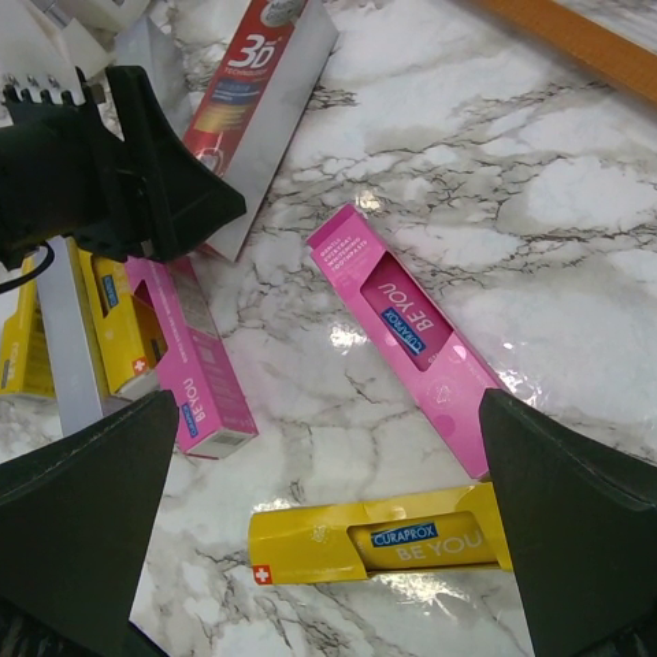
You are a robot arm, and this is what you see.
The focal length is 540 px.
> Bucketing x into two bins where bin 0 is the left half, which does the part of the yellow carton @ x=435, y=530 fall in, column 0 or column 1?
Column 1
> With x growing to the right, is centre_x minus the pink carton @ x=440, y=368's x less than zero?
Yes
